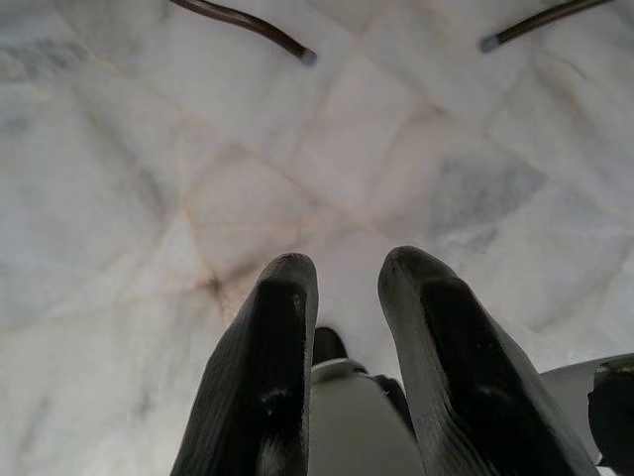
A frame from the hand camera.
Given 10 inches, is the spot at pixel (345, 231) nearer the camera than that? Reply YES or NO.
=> NO
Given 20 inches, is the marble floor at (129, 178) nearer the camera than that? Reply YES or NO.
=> NO
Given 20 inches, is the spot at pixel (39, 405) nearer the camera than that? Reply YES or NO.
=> NO
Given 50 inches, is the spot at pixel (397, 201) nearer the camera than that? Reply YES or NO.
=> YES
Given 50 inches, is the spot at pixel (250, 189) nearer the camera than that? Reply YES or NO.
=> YES
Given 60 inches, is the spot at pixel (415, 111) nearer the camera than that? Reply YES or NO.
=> YES
